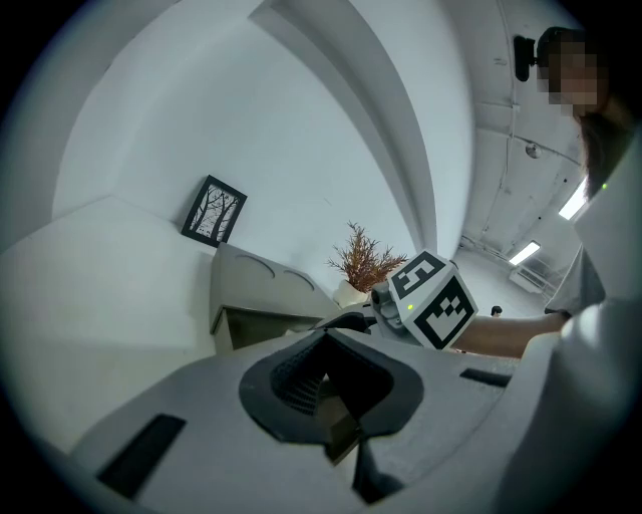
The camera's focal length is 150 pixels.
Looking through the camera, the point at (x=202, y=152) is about 0.26m away.
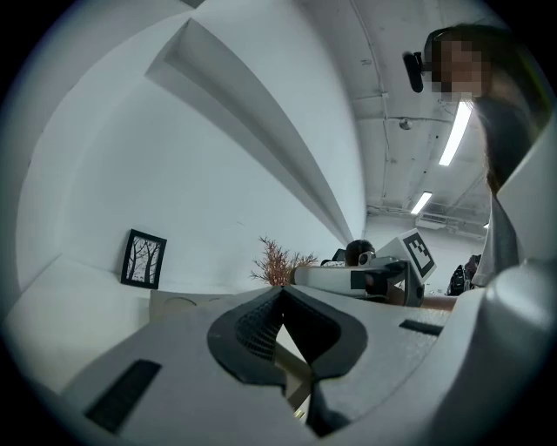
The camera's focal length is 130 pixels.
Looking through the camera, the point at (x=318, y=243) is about 1.36m away.
